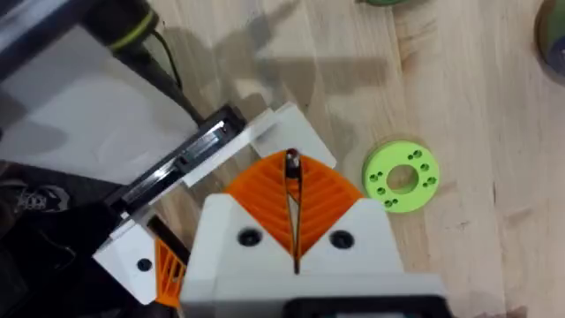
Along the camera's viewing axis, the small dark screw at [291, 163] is 16.1 cm out.
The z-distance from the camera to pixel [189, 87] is 39.4 cm.
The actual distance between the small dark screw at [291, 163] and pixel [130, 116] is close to 8.6 cm.
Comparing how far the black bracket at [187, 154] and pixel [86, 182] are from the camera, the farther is pixel [86, 182].
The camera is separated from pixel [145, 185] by 20.6 cm.
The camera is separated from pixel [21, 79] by 11.6 cm.
